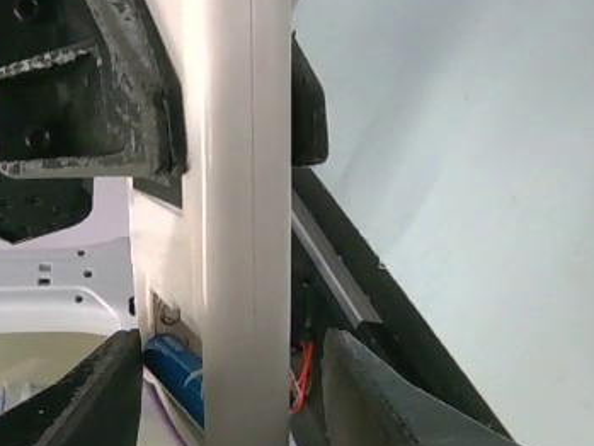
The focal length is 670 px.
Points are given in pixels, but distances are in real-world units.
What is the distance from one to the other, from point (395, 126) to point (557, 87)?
0.441ft

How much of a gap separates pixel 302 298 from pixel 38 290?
8.14 inches

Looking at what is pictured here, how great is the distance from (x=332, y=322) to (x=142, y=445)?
395mm

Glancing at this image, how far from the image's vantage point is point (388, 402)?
0.100 m

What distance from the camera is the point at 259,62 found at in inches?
3.95

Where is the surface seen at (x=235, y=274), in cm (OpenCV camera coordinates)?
(-1.0, 0.8, 10.4)

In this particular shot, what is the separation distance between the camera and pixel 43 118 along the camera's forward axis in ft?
0.474

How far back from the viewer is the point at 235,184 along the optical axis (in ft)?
0.333

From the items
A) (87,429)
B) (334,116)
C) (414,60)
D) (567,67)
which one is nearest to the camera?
(87,429)

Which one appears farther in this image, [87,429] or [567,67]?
[567,67]

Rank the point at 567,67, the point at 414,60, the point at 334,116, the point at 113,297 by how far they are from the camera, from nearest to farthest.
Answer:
the point at 567,67 < the point at 113,297 < the point at 414,60 < the point at 334,116

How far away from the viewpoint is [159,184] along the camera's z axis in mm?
122

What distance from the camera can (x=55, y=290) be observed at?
430 millimetres

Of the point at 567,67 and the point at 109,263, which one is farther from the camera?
the point at 109,263

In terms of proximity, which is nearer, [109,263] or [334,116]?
[109,263]

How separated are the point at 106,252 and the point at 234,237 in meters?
0.374

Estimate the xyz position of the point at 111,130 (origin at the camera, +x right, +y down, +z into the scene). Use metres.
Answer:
(-0.033, -0.016, 0.117)

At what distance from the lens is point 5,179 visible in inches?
10.67

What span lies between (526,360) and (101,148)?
1.018ft

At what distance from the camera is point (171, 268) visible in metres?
0.122

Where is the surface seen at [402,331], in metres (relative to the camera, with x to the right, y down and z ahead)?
(0.073, 0.076, 0.468)

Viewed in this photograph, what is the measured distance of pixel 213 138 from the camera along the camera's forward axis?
0.099 meters

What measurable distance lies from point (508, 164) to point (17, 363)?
2.455 feet
